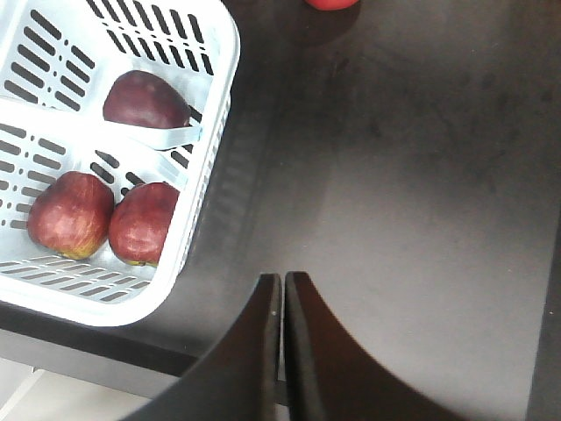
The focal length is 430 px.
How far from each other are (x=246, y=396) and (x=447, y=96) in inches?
19.32

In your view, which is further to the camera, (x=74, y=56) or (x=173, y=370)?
(x=74, y=56)

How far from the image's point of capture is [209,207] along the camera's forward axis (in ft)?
1.539

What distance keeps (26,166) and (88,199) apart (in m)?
0.063

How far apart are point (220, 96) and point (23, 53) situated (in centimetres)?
18.9

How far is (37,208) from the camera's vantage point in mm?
417

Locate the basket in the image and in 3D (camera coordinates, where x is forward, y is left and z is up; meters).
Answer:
[206,158], at (0.341, 0.059, 0.030)

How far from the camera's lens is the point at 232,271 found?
0.460m

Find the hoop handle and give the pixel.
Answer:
(132, 132)

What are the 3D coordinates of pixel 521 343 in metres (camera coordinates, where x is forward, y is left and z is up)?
(0.447, -0.245, -0.151)

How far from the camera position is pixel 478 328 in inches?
17.72

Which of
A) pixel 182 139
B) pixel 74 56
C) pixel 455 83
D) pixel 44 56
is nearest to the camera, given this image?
pixel 182 139

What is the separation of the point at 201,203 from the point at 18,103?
0.203 meters

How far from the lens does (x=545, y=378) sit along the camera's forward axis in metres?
0.442

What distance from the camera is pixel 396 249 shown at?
1.520 ft

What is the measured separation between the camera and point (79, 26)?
1.389 ft

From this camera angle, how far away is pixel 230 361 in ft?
0.243

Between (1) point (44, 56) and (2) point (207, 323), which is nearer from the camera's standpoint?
(1) point (44, 56)

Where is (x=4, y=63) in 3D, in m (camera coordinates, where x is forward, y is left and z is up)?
(0.361, 0.230, 0.110)
